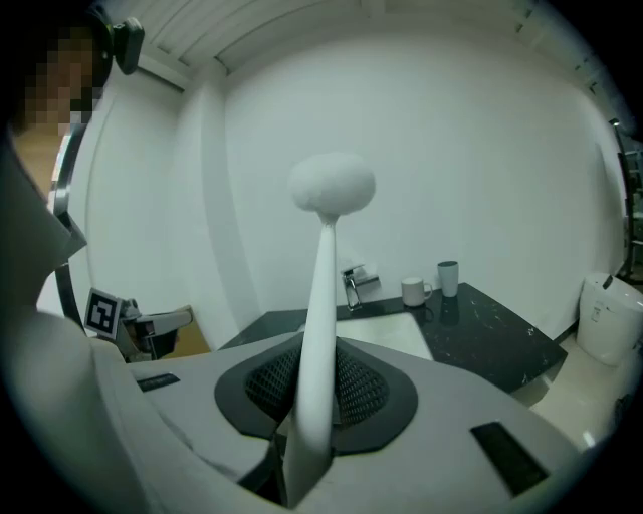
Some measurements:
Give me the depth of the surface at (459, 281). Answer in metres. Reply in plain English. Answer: The surface at (459, 281) lies at roughly 0.594 m from the camera.
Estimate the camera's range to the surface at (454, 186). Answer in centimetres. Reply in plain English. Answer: From the viewpoint of this photo, the surface at (454, 186) is 54.9 cm away.
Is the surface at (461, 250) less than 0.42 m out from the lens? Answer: Nope.
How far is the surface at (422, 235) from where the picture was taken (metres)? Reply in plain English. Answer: The camera sees the surface at (422, 235) at a depth of 0.627 m.
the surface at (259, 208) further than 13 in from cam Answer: Yep.
